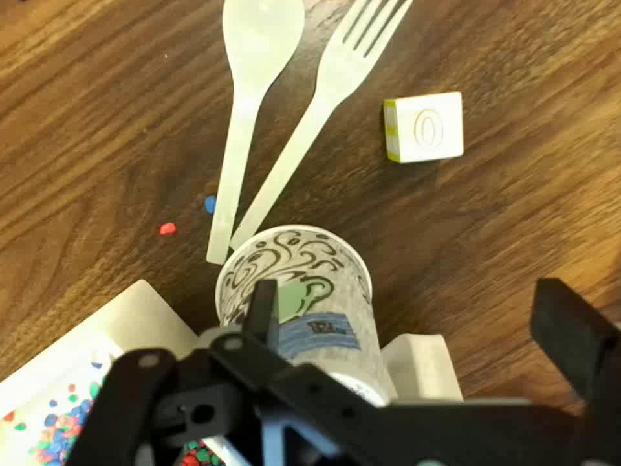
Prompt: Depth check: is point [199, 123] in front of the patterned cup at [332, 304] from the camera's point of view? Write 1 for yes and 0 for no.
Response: 0

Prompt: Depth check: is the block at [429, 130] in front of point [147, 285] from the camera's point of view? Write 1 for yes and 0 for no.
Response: 1

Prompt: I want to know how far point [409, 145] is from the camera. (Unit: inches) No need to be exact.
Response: The camera is 9 in from point [409, 145].

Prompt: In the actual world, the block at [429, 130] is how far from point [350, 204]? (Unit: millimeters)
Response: ~60 mm

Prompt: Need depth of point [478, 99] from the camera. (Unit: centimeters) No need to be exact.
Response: Around 24 cm.

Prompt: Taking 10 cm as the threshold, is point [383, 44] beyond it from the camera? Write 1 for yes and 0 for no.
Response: 1

